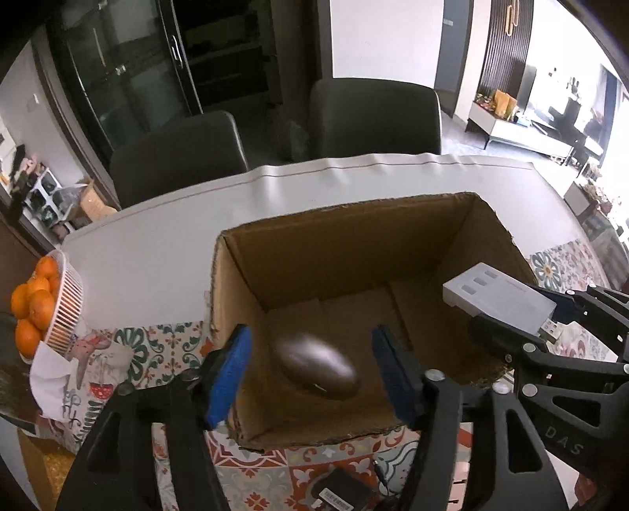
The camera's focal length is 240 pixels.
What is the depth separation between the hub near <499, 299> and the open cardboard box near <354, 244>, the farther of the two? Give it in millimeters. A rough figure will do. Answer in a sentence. Subtracting the depth of the hub near <499, 299> from that of the open cardboard box near <354, 244> gives 94 millimetres.
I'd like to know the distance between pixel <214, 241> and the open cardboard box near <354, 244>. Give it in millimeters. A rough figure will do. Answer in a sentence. The Euclidean distance from pixel <214, 241> to the open cardboard box near <354, 244> measures 248 millimetres.
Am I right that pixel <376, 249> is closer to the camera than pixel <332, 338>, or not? Yes.
